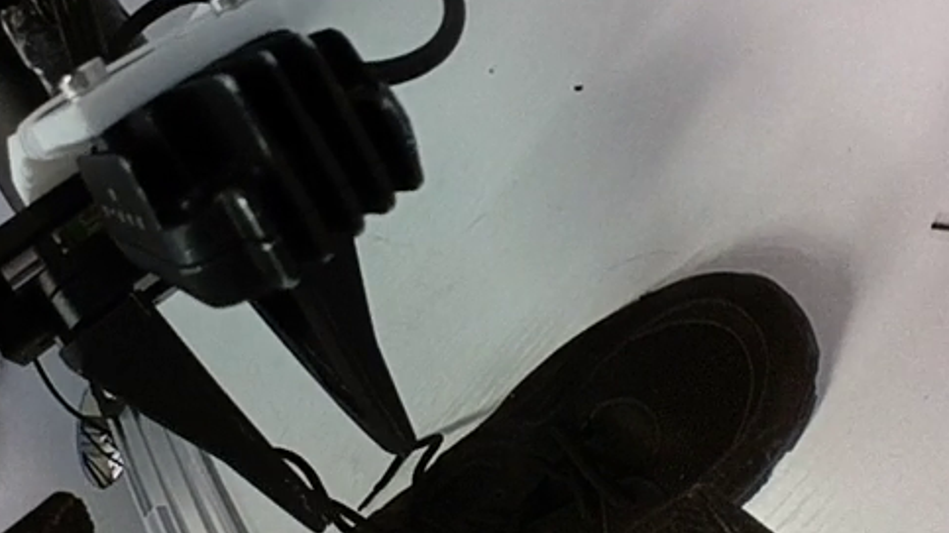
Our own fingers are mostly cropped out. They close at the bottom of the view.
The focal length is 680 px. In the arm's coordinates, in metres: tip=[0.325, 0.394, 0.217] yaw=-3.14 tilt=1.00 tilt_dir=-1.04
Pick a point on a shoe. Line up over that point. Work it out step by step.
Shoe: pixel (680, 392)
Spot straight below the gripper: (668, 458)
Gap right in the picture ≈ 0.006 m
Gap up in the picture ≈ 0.023 m
Picture right, in the arm's axes = (cos(yaw), sin(yaw)) = (cos(-3.14), sin(-3.14)) = (-1.000, -0.002)
Picture up, in the arm's axes = (-sin(yaw), cos(yaw)) = (0.002, -1.000)
Move = gap right × picture right + gap up × picture up = 0.006 × (-1.000, -0.002) + 0.023 × (0.002, -1.000) = (-0.006, -0.023) m
Target = tip + move = (0.325, 0.394) + (-0.006, -0.023) = (0.319, 0.371) m
Distance to move = √((-0.006)² + (-0.023)²) = 0.024 m
Lined up to begin with (within 0.02 m)? 0.024 ≥ 0.02, so no
